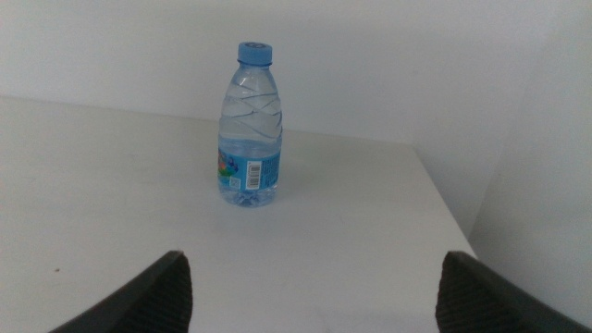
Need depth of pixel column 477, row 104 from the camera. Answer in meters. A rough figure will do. around 0.63 meters
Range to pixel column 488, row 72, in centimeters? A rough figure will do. around 61 centimeters
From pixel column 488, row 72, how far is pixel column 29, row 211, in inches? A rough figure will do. around 24 inches
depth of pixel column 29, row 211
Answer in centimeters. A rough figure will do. around 40 centimeters
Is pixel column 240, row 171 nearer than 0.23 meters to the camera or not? no
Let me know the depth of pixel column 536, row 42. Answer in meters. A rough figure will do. around 0.59 meters
